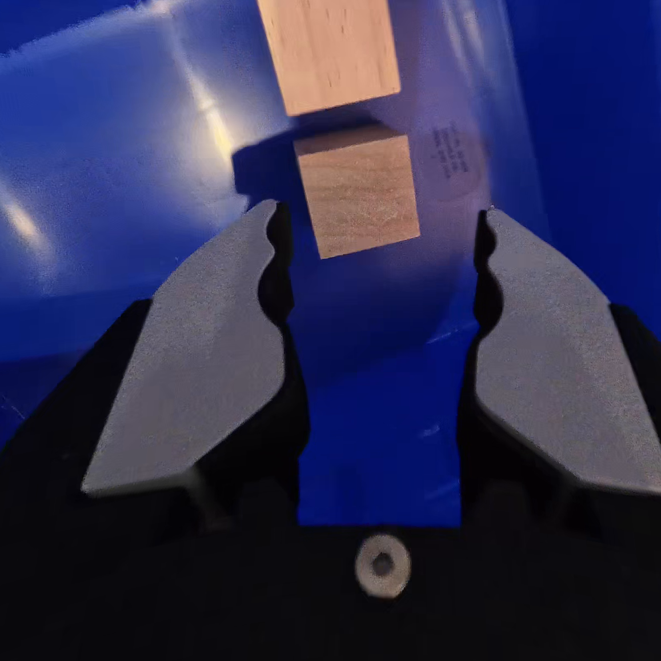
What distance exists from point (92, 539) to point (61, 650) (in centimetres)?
1.3

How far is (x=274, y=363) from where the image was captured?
0.264ft

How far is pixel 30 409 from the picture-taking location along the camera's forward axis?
0.237 metres

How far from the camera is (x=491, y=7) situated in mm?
158

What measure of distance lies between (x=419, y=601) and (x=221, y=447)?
0.032 metres

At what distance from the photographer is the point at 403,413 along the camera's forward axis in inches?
8.52

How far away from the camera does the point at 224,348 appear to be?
0.084m

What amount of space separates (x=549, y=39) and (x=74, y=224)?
197 millimetres

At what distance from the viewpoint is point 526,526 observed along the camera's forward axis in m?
0.058

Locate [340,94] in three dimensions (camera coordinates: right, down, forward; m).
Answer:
(0.004, -0.077, 0.138)

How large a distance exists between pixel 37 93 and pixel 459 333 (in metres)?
0.205

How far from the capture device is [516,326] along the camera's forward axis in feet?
0.271

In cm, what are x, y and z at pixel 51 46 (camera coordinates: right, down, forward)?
(-9.6, -10.0, 15.8)

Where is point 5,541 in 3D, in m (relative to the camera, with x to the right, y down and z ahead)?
(-0.037, 0.023, 0.064)

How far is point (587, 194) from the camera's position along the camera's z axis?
0.169 meters

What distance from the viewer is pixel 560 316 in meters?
0.084
